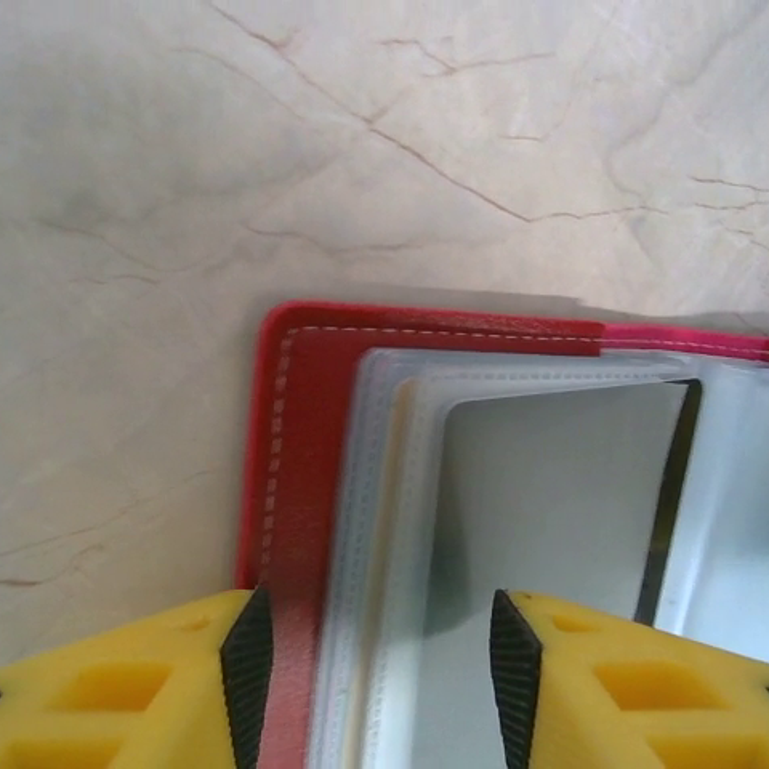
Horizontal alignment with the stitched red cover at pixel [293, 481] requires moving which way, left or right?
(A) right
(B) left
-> B
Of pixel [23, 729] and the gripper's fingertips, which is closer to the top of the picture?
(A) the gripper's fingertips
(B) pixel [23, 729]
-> A
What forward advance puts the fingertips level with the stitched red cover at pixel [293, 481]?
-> 0.3 in
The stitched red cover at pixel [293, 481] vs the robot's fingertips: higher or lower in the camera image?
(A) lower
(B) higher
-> B
